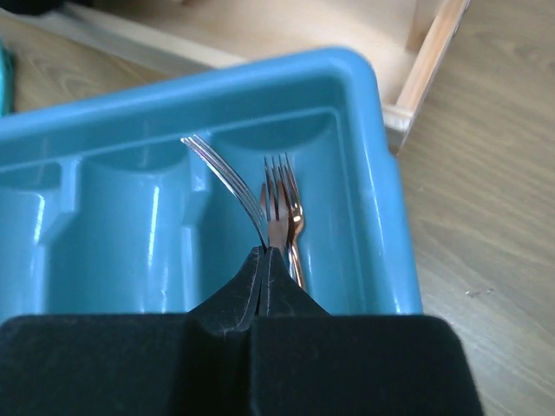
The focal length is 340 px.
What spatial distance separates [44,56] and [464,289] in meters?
0.504

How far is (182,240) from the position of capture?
9.24 inches

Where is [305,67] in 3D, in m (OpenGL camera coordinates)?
(0.017, 0.095, -0.225)

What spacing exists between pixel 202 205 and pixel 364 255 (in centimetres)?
12.1

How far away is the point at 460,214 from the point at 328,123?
5.06 inches

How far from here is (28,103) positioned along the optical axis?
0.389 meters

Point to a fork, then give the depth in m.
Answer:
(277,185), 0.287 m

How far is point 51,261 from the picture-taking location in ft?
0.840

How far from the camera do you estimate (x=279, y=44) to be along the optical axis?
0.330 metres

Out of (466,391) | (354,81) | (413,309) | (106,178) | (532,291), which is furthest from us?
(106,178)

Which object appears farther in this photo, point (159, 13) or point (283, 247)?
point (159, 13)

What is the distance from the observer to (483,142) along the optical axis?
27.9cm

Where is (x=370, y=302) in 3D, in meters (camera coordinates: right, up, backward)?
(0.055, -0.056, -0.205)

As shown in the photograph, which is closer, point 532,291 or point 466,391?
point 466,391

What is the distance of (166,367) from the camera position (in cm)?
3.3

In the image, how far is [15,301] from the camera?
12.28 inches

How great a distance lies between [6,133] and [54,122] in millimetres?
46

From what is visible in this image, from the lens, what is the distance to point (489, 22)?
0.298 meters
